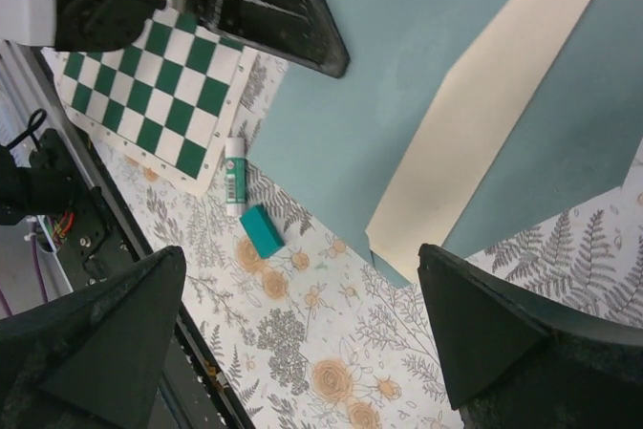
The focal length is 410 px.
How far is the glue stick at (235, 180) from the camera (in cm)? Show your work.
Physical size ~ 8.1 cm
Endpoints: (234, 137), (236, 216)
Apparent size = sqrt((236 - 234)**2 + (216 - 137)**2) = 79 px
Distance from the camera = focal length * physical size / apparent size = 410 * 8.1 / 79 = 42.0 cm
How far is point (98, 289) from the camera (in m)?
0.101
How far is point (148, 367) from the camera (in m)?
0.115
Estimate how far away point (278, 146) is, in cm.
25.8
